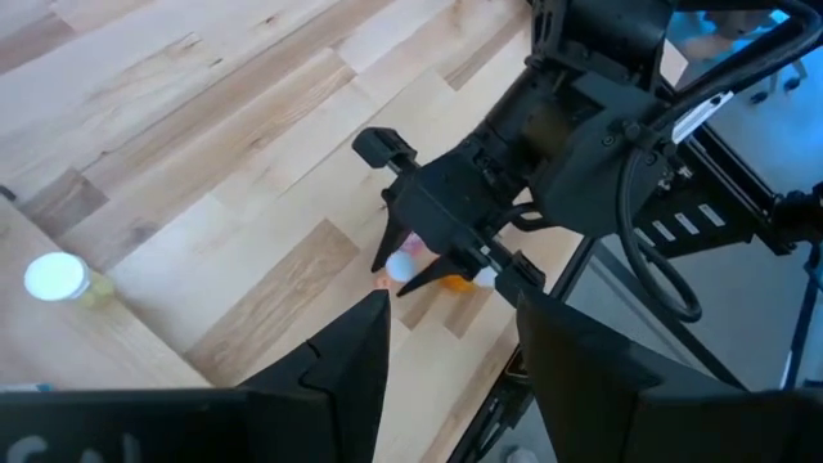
[INFO] L/R offset to the white cap at [58, 275]: left by 20.4 centimetres
[INFO] range to the white cap at [58, 275]: 22.3 centimetres
